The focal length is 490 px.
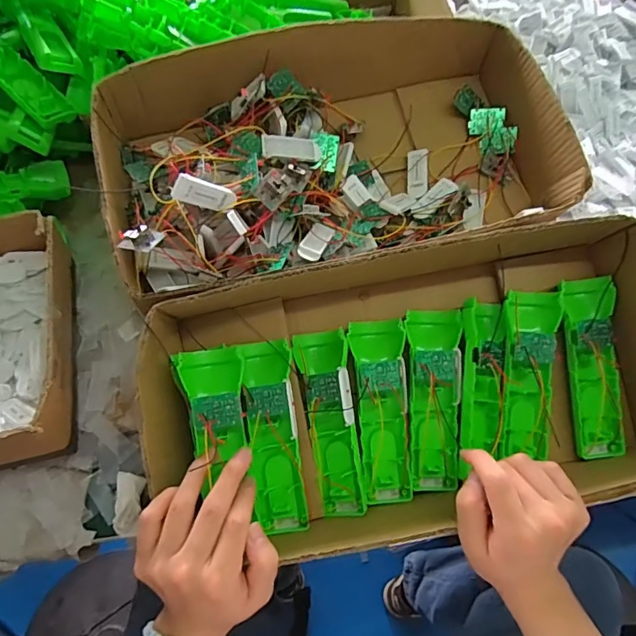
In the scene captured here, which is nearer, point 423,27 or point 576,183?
point 576,183

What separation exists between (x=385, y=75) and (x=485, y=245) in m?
0.240

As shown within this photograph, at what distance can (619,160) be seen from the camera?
60.2 centimetres

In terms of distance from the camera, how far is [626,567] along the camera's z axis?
3.623 feet

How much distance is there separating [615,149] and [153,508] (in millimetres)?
664

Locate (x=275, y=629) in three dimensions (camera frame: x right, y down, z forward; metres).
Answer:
(-0.051, 0.373, 0.565)

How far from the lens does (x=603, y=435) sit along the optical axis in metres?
0.441

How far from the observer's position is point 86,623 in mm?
992

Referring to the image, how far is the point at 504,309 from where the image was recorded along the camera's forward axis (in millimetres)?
441

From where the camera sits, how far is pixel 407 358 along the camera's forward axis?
44.2 cm

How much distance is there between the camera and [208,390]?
39.8 centimetres

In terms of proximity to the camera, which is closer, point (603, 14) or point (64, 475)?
point (64, 475)

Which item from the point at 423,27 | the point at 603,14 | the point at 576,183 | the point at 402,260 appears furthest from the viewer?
the point at 603,14

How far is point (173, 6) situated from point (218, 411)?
0.439 meters

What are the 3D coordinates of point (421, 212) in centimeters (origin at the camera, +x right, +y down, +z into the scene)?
(10.3, -10.4, 49.6)

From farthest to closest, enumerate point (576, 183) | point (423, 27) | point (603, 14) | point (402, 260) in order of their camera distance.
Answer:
point (603, 14) > point (423, 27) > point (576, 183) > point (402, 260)

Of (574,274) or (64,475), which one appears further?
(574,274)

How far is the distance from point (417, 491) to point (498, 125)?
0.383 metres

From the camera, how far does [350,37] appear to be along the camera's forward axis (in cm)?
50.8

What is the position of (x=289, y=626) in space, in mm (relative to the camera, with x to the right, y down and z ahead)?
(-35, 378, 578)

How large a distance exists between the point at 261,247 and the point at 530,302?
9.97 inches

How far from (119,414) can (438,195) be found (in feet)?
1.232

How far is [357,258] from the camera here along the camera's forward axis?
1.321ft
